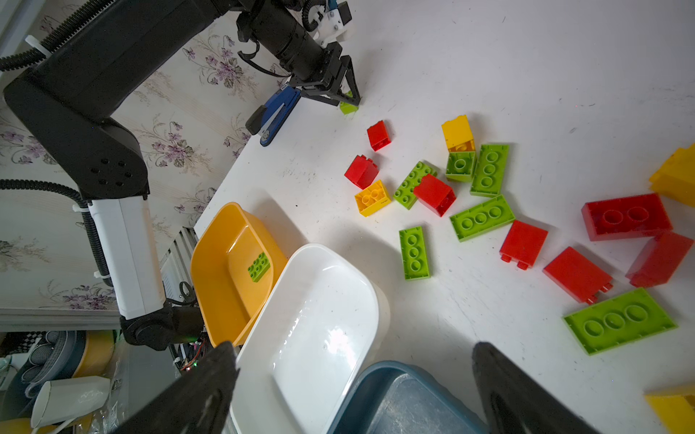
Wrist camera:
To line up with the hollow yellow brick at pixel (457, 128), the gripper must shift right.
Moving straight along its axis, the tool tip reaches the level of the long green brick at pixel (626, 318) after 83 millimetres.
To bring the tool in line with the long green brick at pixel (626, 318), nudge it right.
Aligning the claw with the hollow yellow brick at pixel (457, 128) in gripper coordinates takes 142 millimetres right and 38 millimetres up.
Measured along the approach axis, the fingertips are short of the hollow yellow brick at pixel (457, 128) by 268 millimetres.
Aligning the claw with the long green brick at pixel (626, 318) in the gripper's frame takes 236 millimetres right and 80 millimetres down.
